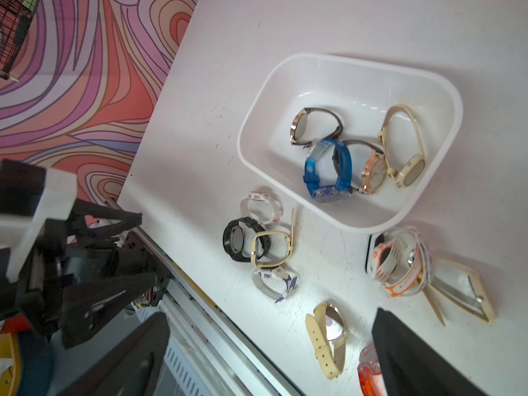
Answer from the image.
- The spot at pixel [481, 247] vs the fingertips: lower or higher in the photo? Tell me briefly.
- In the photo, the spot at pixel [481, 247] appears higher than the fingertips.
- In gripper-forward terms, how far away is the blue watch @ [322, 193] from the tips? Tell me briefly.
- Approx. 19.0cm.
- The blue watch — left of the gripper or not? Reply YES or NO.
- NO
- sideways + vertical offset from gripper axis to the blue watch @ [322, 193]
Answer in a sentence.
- You'd move 5.6cm to the right and 3.2cm down.
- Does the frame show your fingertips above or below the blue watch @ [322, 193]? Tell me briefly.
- In the frame, the fingertips are below the blue watch @ [322, 193].
